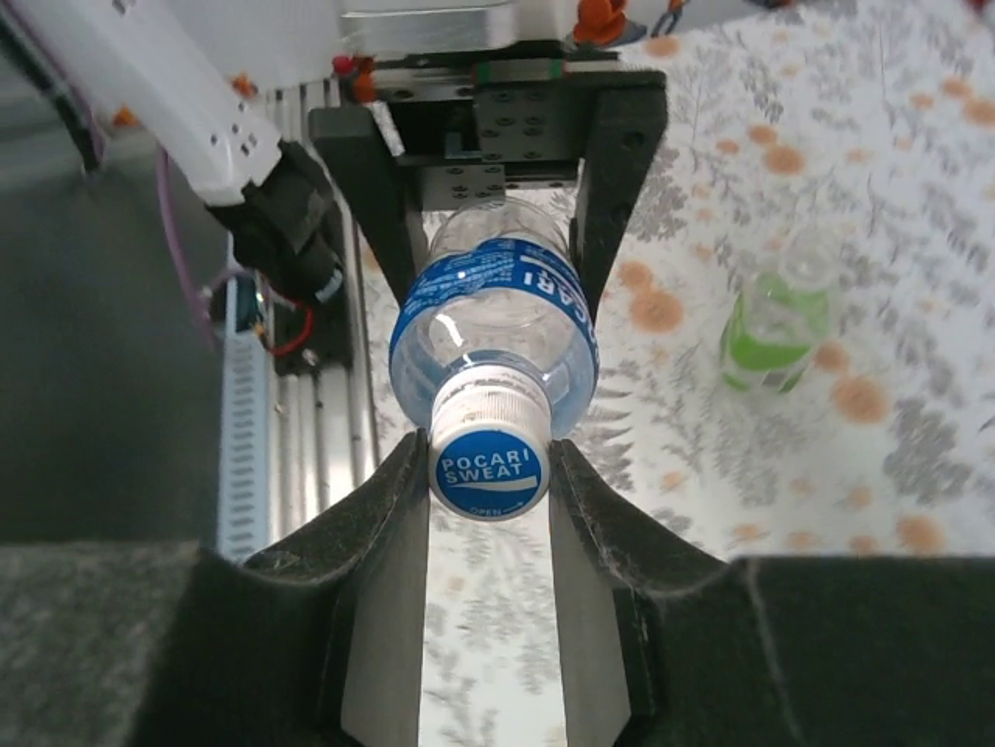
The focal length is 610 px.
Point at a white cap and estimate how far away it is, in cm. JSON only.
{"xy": [492, 419], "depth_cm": 13.8}
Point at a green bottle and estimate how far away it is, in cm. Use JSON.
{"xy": [782, 318], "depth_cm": 39.0}
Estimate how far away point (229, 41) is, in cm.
68.9
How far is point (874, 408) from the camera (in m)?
0.47
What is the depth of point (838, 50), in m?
0.67
